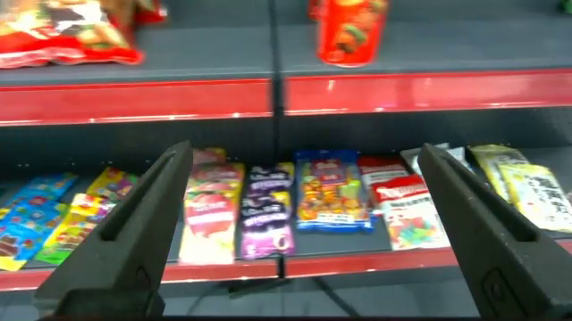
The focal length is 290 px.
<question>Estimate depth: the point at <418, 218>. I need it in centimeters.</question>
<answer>64.5</answer>
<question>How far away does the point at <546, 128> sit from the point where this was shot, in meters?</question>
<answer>0.803</answer>
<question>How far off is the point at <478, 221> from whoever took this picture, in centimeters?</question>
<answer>8.6</answer>
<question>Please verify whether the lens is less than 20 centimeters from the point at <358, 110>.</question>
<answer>No</answer>
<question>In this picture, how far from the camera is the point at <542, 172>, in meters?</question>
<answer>0.748</answer>
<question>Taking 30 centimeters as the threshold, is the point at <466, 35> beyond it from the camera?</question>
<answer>Yes</answer>
